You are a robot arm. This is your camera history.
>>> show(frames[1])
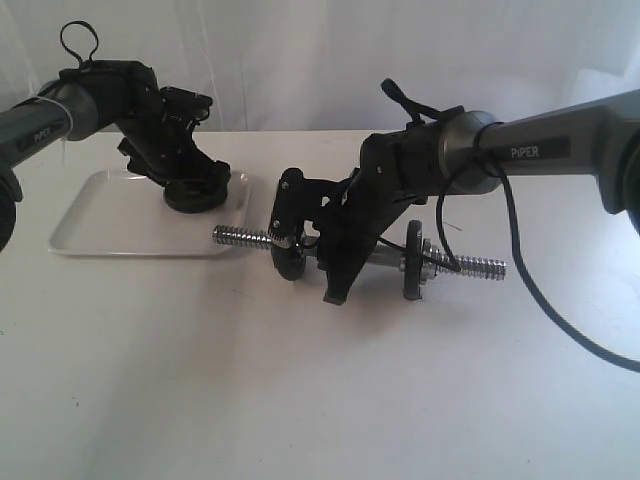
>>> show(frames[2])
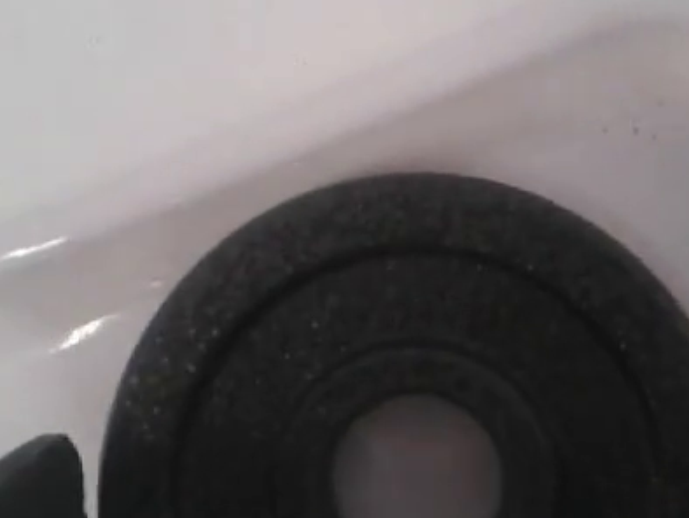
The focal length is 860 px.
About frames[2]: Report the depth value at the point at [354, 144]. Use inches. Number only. 6
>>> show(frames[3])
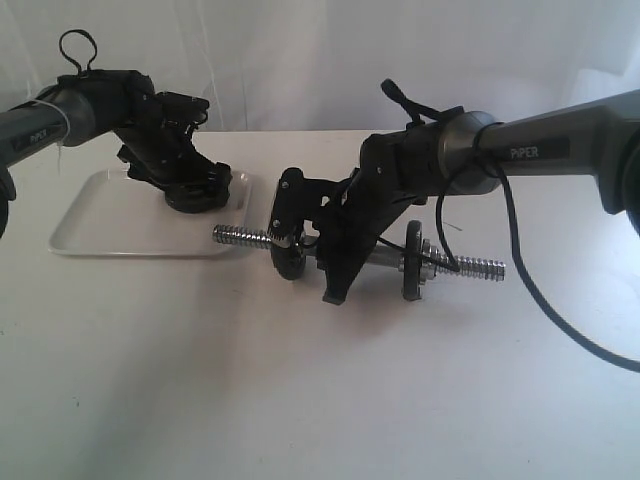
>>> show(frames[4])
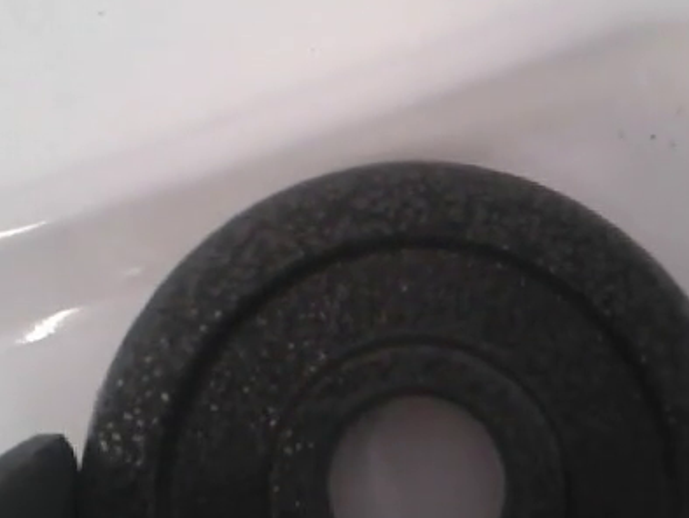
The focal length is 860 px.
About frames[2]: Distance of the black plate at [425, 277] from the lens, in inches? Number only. 5
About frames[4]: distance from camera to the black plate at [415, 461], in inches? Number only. 5
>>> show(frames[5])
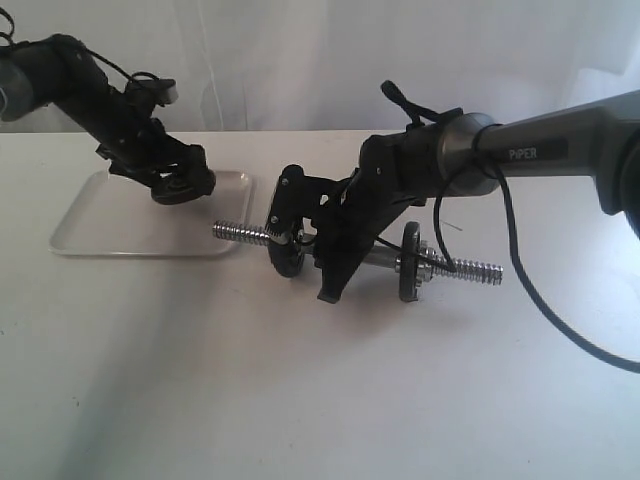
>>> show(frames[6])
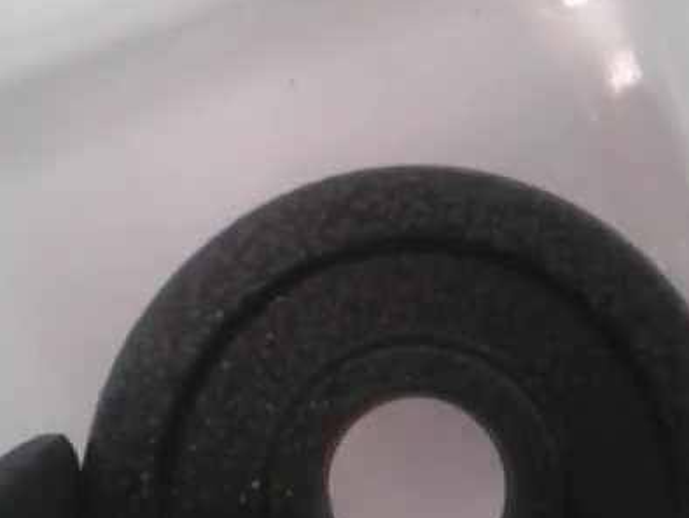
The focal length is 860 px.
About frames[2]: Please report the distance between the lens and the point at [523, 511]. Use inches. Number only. 5
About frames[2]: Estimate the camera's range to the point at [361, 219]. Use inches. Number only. 5
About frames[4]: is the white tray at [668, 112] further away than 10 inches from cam no
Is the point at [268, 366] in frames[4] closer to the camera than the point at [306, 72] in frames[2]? yes
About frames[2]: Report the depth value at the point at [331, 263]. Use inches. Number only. 5
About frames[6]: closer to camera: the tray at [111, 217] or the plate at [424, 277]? plate
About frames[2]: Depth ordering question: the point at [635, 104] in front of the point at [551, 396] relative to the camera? no
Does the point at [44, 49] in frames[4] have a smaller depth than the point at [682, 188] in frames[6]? yes
